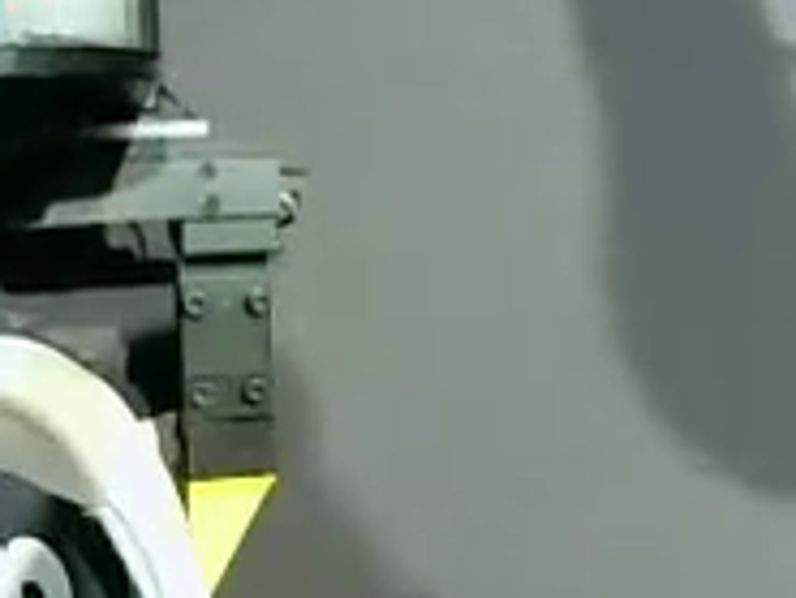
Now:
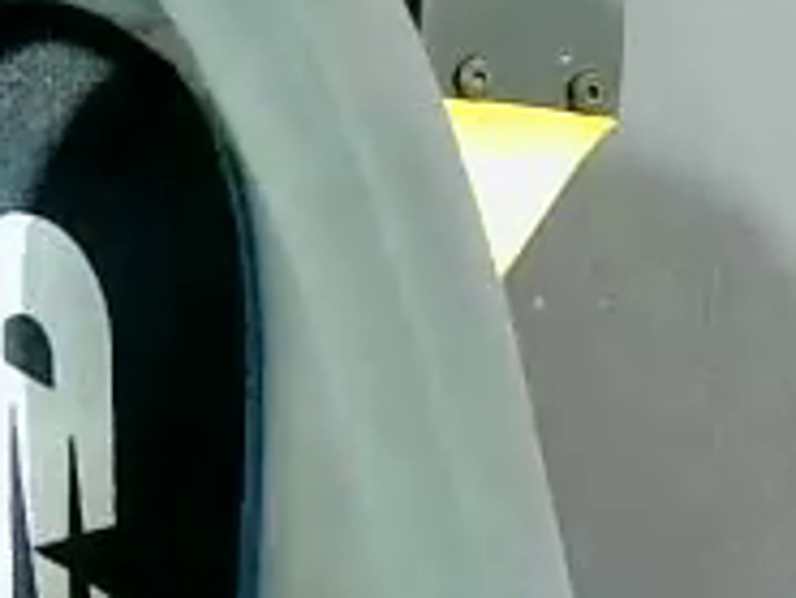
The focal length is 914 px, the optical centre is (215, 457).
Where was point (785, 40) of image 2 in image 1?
[429, 332]
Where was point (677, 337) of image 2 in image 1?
[366, 525]
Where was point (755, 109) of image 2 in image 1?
[407, 383]
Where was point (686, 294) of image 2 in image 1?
[369, 501]
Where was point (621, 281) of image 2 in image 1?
[329, 501]
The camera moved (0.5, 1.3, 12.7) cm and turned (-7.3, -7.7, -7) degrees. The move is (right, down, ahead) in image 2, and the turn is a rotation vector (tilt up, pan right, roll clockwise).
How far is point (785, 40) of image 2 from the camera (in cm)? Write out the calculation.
Match in image 1: (429, 332)
Lens distortion: too large to triangulate
Depth ≈ 12.7 cm
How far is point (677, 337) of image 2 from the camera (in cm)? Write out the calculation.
Match in image 1: (366, 525)
Lens distortion: too large to triangulate
Depth ≈ 13.3 cm
